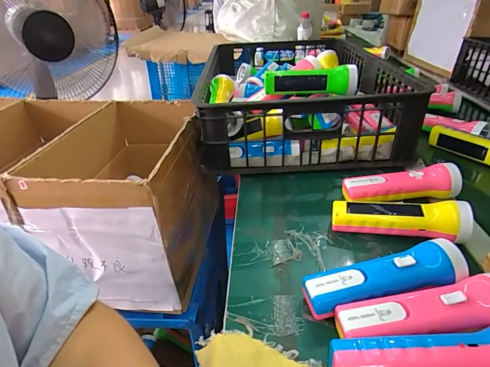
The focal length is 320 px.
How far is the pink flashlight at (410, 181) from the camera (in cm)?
48.2
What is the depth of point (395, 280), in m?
0.31
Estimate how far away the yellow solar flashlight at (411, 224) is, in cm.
41.9
